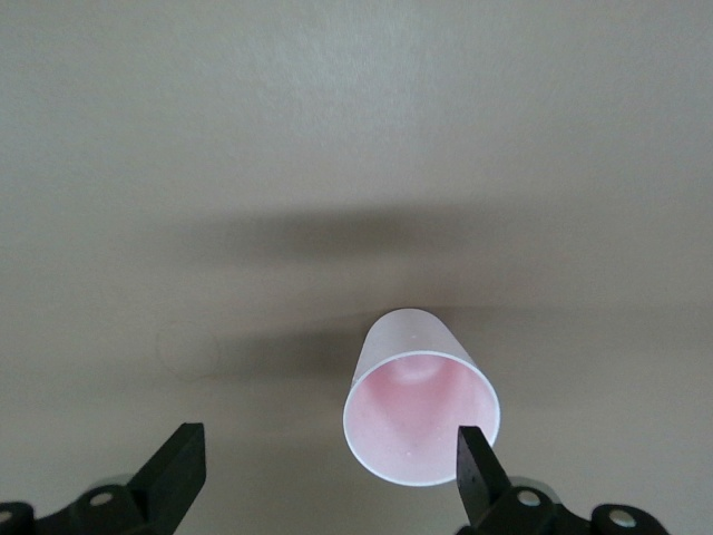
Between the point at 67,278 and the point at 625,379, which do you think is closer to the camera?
the point at 67,278

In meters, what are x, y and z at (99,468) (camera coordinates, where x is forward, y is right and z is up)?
(0.313, -0.190, -0.144)

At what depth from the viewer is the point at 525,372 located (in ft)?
0.96

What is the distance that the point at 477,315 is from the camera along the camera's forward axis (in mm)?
281

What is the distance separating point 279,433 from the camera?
0.30m

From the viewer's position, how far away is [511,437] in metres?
0.31

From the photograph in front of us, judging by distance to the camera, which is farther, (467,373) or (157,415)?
(157,415)

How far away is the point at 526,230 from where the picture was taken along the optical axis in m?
0.26

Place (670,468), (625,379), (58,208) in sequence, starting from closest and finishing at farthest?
1. (58,208)
2. (625,379)
3. (670,468)

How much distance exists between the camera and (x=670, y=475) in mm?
321

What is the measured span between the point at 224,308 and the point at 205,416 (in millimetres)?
84

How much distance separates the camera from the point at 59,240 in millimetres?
262

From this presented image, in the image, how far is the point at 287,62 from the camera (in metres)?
0.23

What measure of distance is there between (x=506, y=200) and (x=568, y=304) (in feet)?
0.27

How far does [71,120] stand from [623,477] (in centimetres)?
44.0

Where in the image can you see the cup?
[417, 407]

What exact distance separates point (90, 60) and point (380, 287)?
207 mm

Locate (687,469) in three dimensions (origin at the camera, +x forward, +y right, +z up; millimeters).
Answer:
(319, 244, -147)
